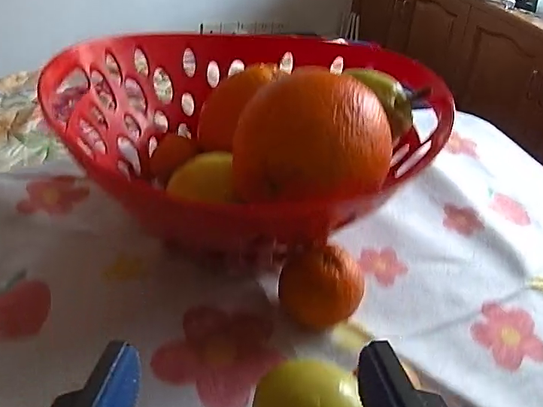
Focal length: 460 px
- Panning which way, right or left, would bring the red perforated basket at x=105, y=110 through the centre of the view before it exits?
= left
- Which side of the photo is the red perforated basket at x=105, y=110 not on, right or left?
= right
